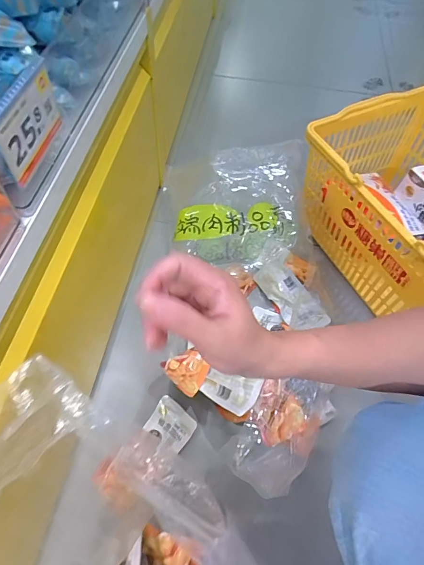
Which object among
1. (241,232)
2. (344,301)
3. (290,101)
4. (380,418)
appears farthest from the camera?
(290,101)

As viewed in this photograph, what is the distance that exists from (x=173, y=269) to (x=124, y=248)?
54.6 cm

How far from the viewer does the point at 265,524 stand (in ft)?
1.844

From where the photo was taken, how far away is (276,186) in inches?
27.30

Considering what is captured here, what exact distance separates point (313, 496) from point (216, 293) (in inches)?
18.02

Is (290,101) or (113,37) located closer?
(113,37)

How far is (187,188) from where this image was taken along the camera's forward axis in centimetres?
76.4

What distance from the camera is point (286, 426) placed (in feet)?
1.811

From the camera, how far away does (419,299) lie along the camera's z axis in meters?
0.583

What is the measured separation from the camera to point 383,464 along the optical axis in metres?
0.259

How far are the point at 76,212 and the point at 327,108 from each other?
1.039m

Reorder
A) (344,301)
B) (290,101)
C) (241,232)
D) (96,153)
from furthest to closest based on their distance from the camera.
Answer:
1. (290,101)
2. (344,301)
3. (241,232)
4. (96,153)

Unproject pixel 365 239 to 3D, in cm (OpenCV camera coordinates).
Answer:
(26.5, -7.5, 63.9)

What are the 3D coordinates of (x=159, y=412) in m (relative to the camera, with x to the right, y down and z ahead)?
(-0.086, 0.209, 0.616)

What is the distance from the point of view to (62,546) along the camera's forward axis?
1.811 ft

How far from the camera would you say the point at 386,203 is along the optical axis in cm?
73.3

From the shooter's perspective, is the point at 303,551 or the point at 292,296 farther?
the point at 292,296

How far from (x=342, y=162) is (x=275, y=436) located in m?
0.432

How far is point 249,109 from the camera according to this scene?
4.134 feet

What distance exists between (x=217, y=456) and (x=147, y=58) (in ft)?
2.173

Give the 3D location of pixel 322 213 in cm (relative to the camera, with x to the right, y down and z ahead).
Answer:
(21.8, -13.8, 73.0)

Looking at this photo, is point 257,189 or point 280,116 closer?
point 257,189

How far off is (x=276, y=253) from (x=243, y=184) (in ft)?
0.489
